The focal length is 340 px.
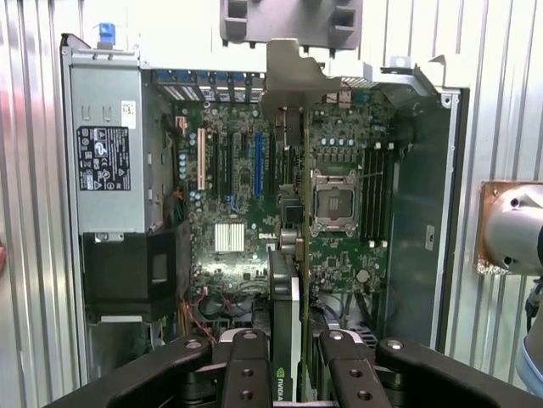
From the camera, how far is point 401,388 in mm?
95

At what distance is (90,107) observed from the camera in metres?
0.324

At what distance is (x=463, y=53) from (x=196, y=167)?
1.473ft

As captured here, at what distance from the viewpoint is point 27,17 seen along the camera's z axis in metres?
0.457

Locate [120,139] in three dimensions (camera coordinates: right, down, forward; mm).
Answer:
(-150, -68, 332)

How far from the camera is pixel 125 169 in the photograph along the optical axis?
0.336 metres

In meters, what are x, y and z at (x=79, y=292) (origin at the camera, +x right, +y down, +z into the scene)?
(-0.200, 0.089, 0.346)

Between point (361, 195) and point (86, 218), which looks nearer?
point (86, 218)

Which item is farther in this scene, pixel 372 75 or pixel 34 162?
pixel 34 162

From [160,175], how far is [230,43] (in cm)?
22.3

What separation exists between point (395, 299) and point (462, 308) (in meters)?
0.168

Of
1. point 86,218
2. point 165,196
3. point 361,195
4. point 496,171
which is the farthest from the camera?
point 496,171

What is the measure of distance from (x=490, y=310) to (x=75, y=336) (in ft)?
2.295

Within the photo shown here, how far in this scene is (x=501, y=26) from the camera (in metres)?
0.517

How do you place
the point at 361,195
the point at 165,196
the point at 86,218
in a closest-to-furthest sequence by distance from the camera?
the point at 86,218 → the point at 165,196 → the point at 361,195

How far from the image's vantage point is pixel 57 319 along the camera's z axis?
1.689 feet

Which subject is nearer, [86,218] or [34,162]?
[86,218]

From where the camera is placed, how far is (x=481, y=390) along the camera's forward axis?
78 mm

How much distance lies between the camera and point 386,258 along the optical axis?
528mm

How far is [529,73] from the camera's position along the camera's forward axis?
1.744 ft

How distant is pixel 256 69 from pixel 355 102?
0.210m

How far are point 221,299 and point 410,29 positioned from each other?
504mm

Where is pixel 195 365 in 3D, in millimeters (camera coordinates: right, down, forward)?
(-21, 44, 93)
